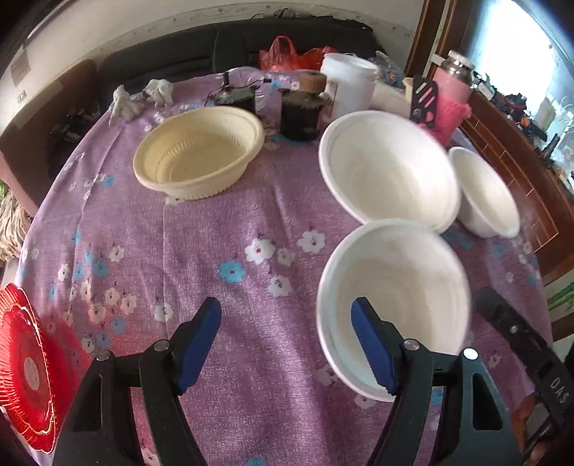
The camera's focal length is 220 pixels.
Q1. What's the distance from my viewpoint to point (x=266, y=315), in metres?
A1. Roughly 0.167 metres

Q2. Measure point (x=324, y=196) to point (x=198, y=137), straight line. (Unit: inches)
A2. Roughly 7.2 inches

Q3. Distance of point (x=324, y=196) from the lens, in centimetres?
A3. Roughly 22.6 centimetres

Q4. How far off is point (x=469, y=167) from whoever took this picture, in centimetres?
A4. Roughly 24.1 centimetres

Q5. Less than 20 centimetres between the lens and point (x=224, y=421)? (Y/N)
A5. Y

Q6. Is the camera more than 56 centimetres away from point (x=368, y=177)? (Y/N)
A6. N

